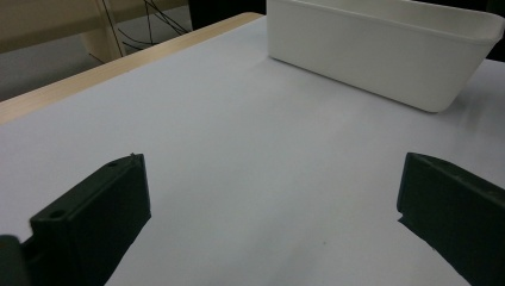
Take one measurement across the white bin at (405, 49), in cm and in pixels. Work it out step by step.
True size ~ 25.9 cm
Edges: (268, 32), (477, 65)
Size in pixels = sqrt((477 - 268)**2 + (65 - 32)**2) = 212 px
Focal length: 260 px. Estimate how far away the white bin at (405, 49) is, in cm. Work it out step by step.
Distance = focal length * true size / size in pixels = 260 * 25.9 / 212 = 31.8 cm
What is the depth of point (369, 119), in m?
0.315
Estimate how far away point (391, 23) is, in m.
0.285
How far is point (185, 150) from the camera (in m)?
0.270
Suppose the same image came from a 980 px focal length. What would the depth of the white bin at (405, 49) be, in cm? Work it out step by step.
Distance = focal length * true size / size in pixels = 980 * 25.9 / 212 = 119.7 cm
